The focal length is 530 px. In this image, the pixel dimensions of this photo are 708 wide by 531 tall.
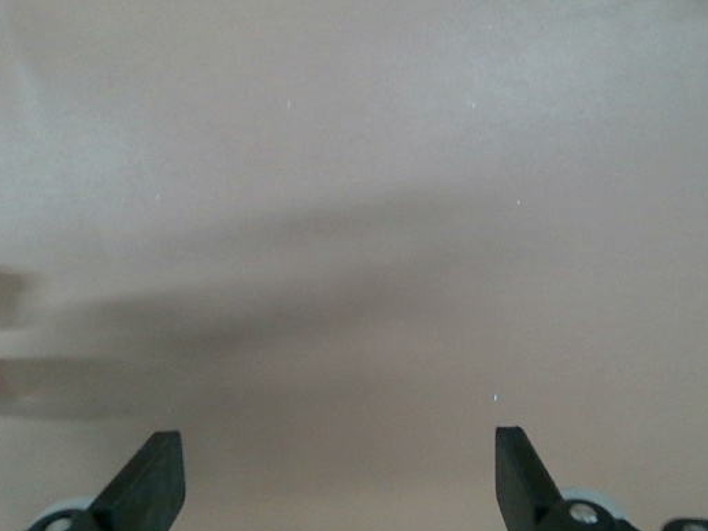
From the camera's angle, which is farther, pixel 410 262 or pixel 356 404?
pixel 356 404

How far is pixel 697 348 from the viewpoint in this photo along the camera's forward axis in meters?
0.560

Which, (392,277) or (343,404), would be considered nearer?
(392,277)

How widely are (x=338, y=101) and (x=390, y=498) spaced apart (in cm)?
47.9

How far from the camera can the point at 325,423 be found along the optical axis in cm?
65.4

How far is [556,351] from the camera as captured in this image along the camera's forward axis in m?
0.586

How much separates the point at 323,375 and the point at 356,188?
0.746 feet

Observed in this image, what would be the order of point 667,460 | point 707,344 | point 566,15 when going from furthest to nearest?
1. point 667,460
2. point 707,344
3. point 566,15

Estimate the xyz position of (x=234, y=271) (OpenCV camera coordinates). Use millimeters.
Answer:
(-139, 7, 627)

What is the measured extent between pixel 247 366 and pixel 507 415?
0.314 metres

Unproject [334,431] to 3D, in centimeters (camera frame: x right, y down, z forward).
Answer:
(-2.3, 20.2, 65.5)

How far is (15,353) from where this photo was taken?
701 millimetres

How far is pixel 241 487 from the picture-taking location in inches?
27.40

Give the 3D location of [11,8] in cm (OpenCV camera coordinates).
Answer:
(-38.5, -28.9, 59.6)

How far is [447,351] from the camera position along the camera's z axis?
0.607 meters

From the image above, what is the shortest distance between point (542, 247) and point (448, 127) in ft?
0.536

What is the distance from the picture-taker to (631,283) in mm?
556

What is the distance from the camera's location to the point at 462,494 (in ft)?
2.125

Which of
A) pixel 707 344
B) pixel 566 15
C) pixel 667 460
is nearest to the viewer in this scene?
pixel 566 15

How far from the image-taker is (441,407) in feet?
2.049

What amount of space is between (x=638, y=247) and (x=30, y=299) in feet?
2.366

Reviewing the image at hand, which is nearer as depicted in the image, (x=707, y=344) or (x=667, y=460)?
(x=707, y=344)

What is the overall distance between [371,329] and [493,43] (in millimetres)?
336
